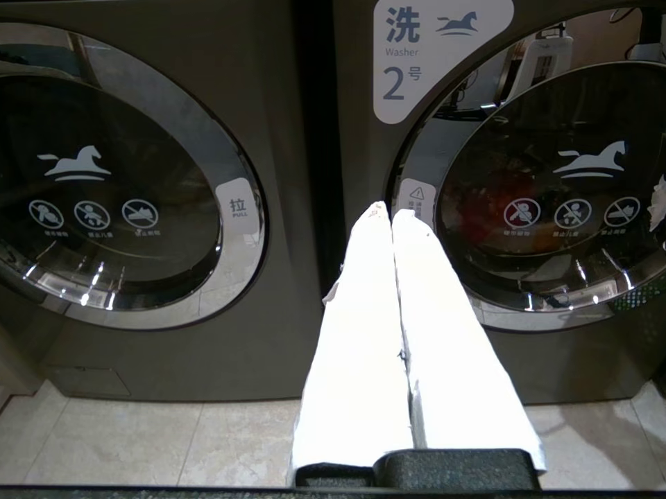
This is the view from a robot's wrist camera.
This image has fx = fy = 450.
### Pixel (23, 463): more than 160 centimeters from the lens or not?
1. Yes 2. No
2

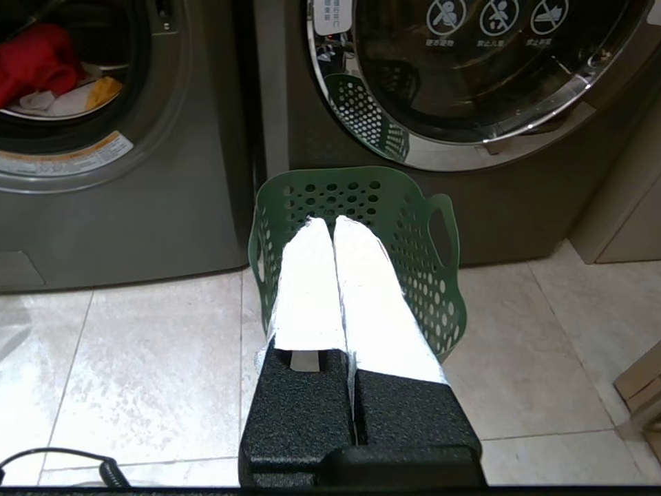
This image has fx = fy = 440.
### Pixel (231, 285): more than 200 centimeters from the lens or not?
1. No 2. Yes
1

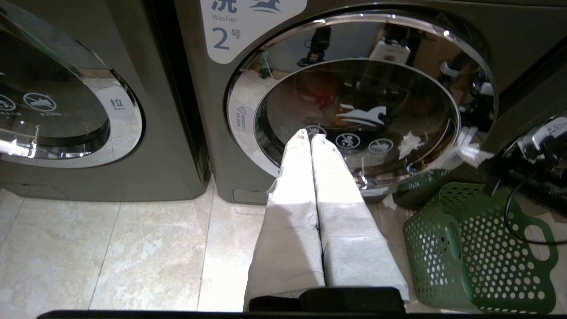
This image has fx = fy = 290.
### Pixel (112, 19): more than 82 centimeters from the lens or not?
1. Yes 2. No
2

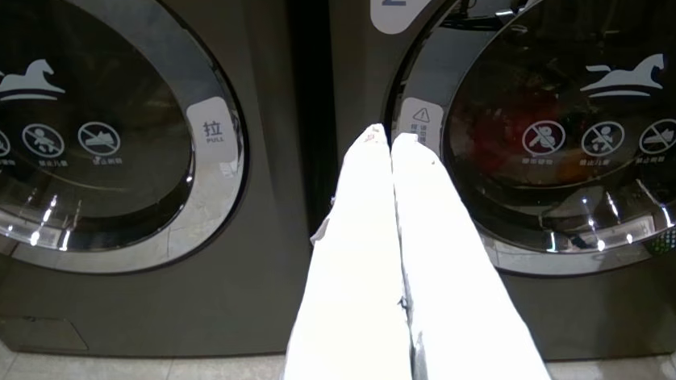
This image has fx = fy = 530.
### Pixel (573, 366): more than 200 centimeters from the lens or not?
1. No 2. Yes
1

